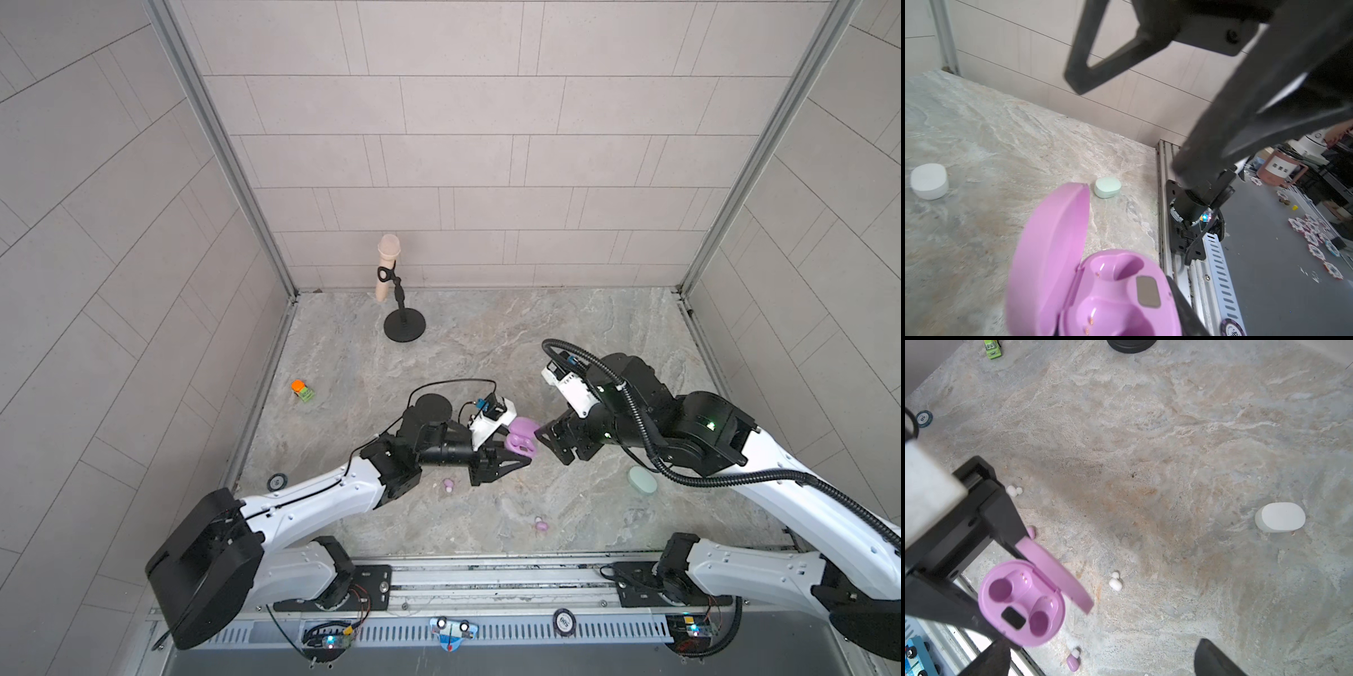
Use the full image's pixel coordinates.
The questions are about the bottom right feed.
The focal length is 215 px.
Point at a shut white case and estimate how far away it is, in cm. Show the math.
Location: (1281, 517)
Endpoints: (1280, 502), (1280, 532)
Span in the image = 532 − 502 = 30 px
Actual span ≈ 4.3 cm
Depth = focal length × actual span / span in the image = 215 × 4.3 / 30 = 30.8 cm
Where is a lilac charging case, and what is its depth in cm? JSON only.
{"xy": [1022, 604], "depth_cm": 13.4}
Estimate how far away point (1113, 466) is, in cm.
39.6
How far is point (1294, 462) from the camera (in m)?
0.360
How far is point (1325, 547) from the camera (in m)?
0.326
